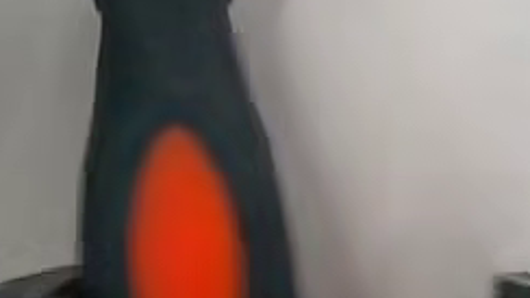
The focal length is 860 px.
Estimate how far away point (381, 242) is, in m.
0.112
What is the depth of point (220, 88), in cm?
10.1
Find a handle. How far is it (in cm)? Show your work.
Location: (183, 266)
Edge pixels: (82, 240), (282, 215)
Size in the image = √((282 − 82)² + (240 − 215)²) = 202 px
Real size ≈ 2.3 cm
Depth = focal length × real size ÷ size in the image = 860 × 2.3 ÷ 202 = 9.8 cm
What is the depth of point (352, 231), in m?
0.112
